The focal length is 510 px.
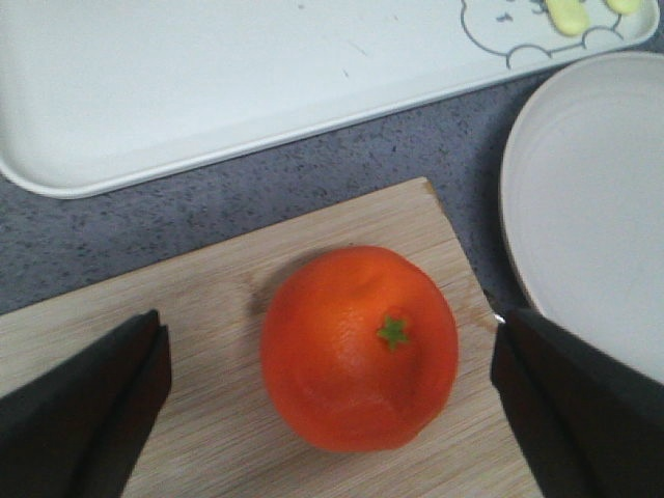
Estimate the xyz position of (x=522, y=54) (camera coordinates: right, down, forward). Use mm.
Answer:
(110, -100, 299)

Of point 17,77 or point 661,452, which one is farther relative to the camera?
point 17,77

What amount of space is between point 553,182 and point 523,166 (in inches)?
0.85

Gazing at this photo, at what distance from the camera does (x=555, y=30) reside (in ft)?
1.016

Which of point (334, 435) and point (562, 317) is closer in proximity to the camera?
point (334, 435)

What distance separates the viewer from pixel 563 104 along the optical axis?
11.06 inches

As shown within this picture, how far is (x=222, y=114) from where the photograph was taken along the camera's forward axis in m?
0.252

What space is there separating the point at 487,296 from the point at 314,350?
11.1 centimetres

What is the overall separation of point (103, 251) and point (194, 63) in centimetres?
10.4

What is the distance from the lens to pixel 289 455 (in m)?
0.197

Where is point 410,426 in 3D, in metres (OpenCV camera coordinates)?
(0.025, 0.065, 0.167)

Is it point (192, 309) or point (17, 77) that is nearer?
point (192, 309)

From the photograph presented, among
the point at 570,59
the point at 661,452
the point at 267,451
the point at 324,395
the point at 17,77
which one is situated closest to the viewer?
the point at 661,452

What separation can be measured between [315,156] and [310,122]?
17 millimetres

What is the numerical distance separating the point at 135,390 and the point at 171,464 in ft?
0.376

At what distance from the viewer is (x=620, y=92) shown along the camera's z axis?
29.3 centimetres

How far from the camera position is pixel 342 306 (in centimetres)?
16.9

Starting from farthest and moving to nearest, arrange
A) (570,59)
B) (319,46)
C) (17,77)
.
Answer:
(570,59), (319,46), (17,77)

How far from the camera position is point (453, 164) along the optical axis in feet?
0.888

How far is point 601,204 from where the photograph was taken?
276 mm

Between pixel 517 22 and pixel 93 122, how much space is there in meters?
0.243

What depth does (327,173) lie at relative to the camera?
0.254 metres

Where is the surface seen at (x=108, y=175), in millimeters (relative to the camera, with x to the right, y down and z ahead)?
(-101, -23, 231)
